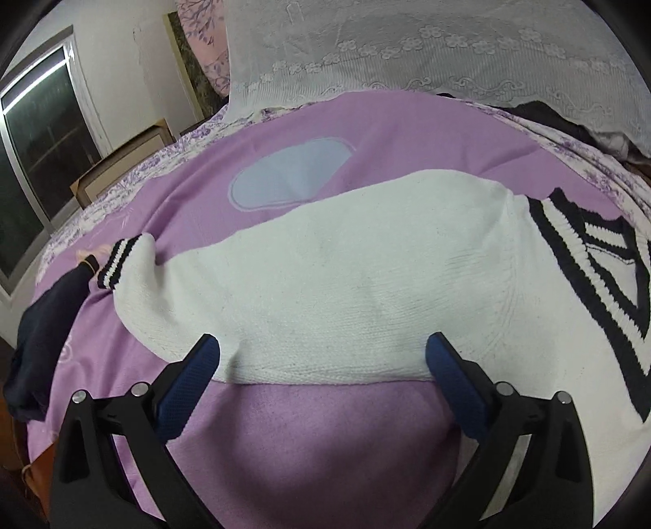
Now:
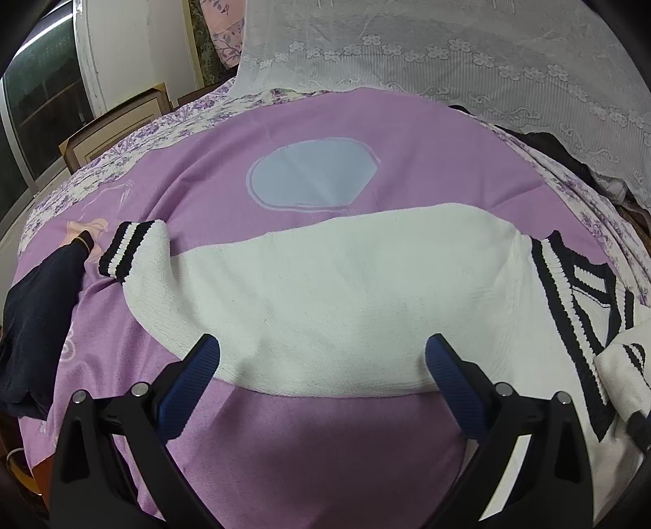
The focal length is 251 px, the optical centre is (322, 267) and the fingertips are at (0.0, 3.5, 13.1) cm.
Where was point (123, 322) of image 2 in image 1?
[112, 326]
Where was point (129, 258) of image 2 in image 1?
[120, 268]
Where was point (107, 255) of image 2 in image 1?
[104, 269]
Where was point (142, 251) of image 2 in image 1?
[128, 260]
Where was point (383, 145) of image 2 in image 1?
[360, 135]
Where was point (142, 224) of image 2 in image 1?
[132, 239]
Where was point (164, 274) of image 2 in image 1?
[145, 277]
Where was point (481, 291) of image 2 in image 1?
[466, 253]
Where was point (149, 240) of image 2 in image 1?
[135, 250]
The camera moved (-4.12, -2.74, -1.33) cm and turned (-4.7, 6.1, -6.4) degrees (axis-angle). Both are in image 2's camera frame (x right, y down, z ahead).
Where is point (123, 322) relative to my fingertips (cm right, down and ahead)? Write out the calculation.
Match in image 1: (112, 326)
Lens distortion: too large to triangulate
Estimated depth ≈ 15.4 cm
Right of the camera ≈ -16.3 cm
Down from the camera ≈ 4.5 cm
Offset = (right, down, depth) - fingertips = (-16.3, 4.5, 15.4) - (0.0, 3.5, 13.1) = (-16.3, 1.0, 2.3) cm
If I closed now, would that point be between the fingertips? no
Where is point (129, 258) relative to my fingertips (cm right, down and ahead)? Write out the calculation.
Match in image 1: (120, 268)
Lens distortion: too large to triangulate
Estimated depth ≈ 17.2 cm
Right of the camera ≈ -16.8 cm
Down from the camera ≈ -0.8 cm
Offset = (right, down, depth) - fingertips = (-16.8, -0.8, 17.2) - (0.0, 3.5, 13.1) = (-16.8, -4.3, 4.1) cm
If I closed now, would that point be between the fingertips? no
